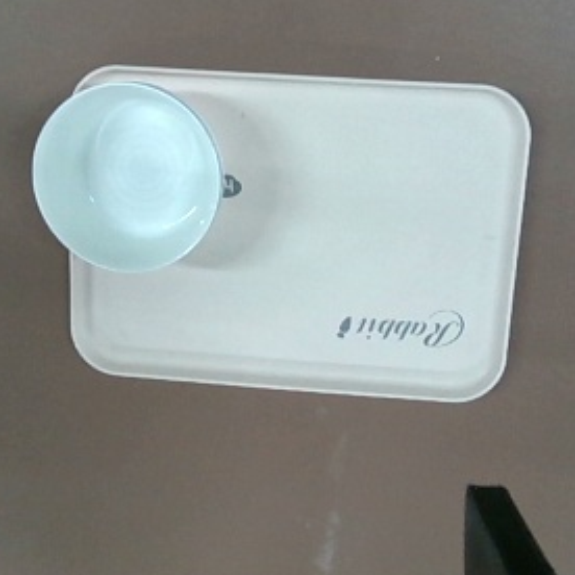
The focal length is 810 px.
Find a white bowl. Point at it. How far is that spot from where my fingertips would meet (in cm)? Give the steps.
Where the fingertips would meet: pixel (230, 504), depth ≈ 16.4 cm
White bowl: pixel (130, 173), depth ≈ 54.0 cm
Forward = object depth - fingertip depth = 54.0 - 16.4 = 37.6 cm
Right of the fingertips ≈ -9.1 cm
Down from the fingertips ≈ -7.9 cm
Total distance = sqrt(forward^2 + right^2 + down^2) = sqrt(37.6^2 + (-9.1)^2 + (-7.9)^2) = 39.5 cm
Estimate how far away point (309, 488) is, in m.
0.60
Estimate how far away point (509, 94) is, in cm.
52.7
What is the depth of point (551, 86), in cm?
52.7
